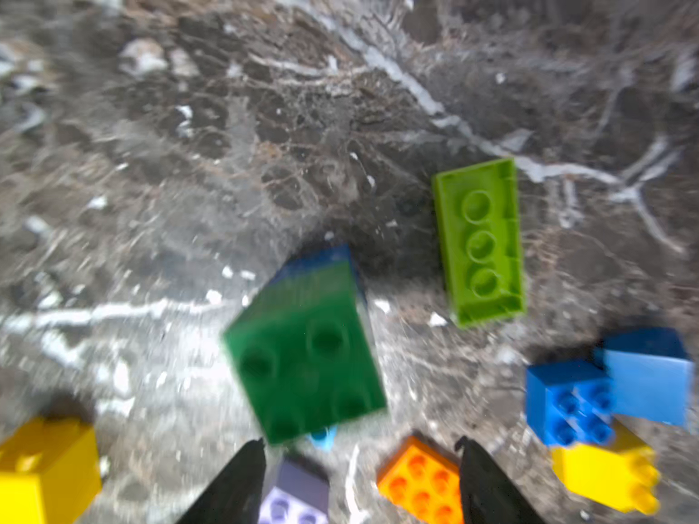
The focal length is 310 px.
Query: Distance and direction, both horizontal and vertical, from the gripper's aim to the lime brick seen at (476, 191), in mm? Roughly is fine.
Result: Right 49 millimetres, up 61 millimetres.
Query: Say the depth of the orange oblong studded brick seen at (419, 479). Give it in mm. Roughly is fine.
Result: 162 millimetres.
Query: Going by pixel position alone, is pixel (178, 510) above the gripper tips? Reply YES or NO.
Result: NO.
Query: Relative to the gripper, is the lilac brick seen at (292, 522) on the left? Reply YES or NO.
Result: YES.
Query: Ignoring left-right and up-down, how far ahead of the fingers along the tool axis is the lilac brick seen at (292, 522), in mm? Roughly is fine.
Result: 24 millimetres.
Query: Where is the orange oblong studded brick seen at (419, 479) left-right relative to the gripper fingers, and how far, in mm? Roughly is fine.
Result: Right 31 millimetres.
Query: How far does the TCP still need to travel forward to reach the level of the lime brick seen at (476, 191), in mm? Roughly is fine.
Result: 69 millimetres.
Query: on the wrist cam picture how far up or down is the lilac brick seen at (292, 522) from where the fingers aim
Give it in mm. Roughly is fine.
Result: Down 82 millimetres.
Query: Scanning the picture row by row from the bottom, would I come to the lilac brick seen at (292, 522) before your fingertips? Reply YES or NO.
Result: YES.
